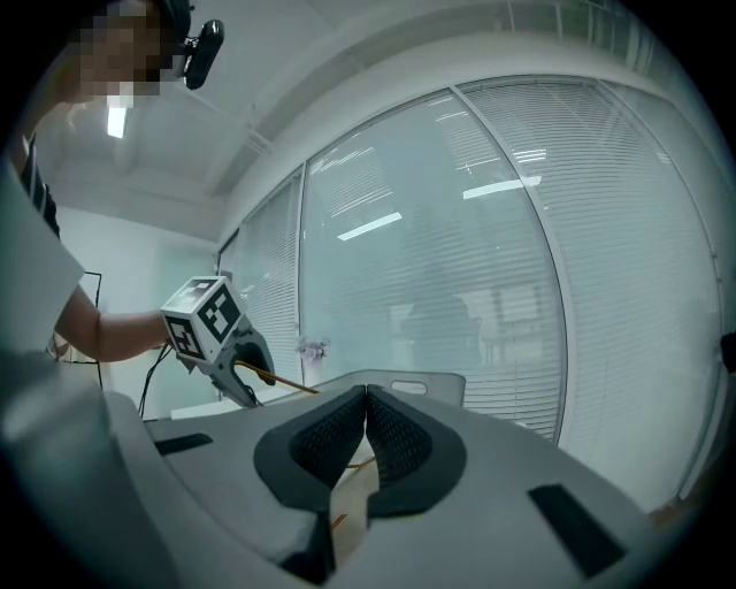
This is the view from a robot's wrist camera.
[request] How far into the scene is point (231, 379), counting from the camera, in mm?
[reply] 191 millimetres
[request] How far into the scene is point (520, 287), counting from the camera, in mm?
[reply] 419 millimetres
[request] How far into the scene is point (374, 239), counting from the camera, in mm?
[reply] 702 millimetres
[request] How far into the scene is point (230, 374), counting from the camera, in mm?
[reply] 192 millimetres
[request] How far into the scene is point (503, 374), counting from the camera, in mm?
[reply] 417 millimetres
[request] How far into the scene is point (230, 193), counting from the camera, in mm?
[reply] 2152 millimetres
